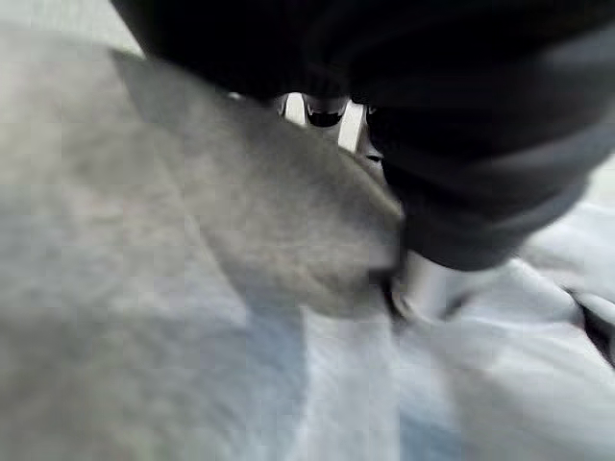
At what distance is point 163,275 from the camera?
6.8cm

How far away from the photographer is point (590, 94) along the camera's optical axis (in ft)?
0.15

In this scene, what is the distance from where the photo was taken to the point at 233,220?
8.1cm

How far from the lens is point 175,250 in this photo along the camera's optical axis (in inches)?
2.82

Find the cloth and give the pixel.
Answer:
(193, 289)

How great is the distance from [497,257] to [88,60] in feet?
0.33

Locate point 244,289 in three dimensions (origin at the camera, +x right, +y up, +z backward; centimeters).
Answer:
(-1.9, -1.1, -8.0)

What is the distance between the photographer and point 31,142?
6.2 cm

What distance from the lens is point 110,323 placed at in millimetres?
57

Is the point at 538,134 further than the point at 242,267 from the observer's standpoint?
No

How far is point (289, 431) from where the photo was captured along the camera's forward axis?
0.235ft

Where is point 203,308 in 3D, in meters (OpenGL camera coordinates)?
(-0.026, -0.014, -0.070)

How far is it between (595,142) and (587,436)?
98 millimetres

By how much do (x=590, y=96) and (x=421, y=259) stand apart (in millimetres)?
43

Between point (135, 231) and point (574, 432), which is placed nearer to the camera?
point (135, 231)

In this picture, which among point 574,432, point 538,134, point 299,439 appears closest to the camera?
point 538,134

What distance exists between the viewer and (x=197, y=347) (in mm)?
65
